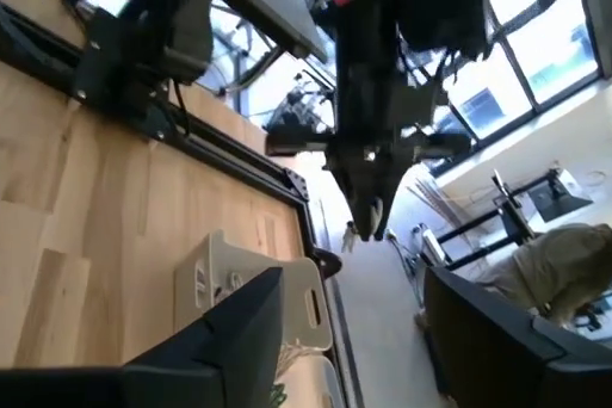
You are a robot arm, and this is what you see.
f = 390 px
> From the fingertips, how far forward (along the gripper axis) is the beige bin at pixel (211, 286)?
26.2 cm
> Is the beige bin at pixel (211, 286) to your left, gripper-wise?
yes
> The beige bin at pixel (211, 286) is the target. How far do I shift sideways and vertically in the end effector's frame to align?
12.9 cm left / 15.8 cm down
